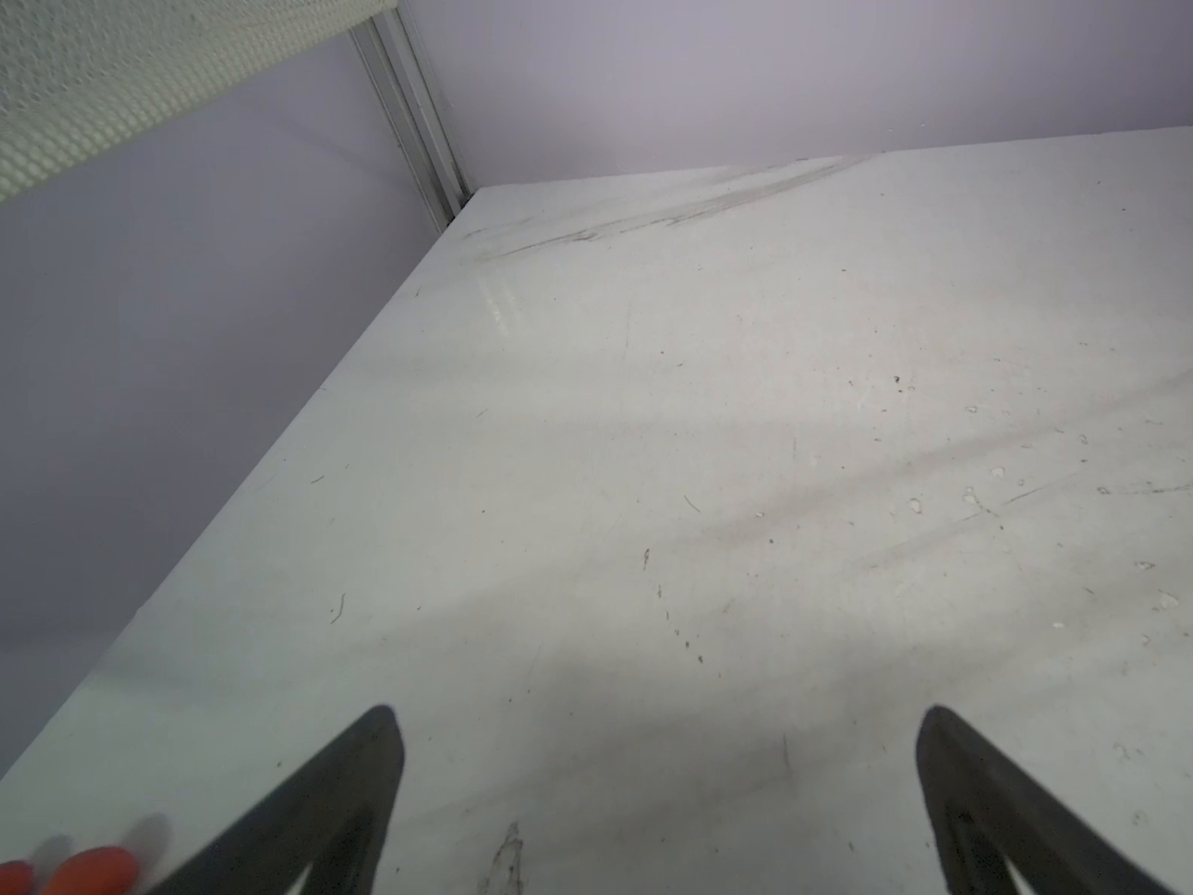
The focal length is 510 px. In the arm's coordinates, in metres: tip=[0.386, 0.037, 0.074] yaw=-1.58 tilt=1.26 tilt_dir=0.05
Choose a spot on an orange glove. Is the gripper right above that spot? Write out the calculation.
Orange glove: pixel (94, 878)
Going straight down, the gripper lands at: (692, 817)
Error right in the picture ≈ -0.158 m
Error up in the picture ≈ -0.009 m
Picture right, in the arm's axes = (cos(yaw), sin(yaw)) = (cos(-1.58), sin(-1.58)) = (-0.009, -1.000)
Picture up, in the arm's axes = (-sin(yaw), cos(yaw)) = (1.000, -0.009)
Move = error right · picture right + error up · picture up = -0.158 · (-0.009, -1.000) + (-0.009) · (1.000, -0.009) = (-0.008, 0.158) m
Target = tip + move = (0.386, 0.037) + (-0.008, 0.158) = (0.378, 0.195) m
Distance to move = √((-0.008)² + 0.158²) = 0.158 m
Lined up (within 0.02 m)? 0.158 ≥ 0.02, so no
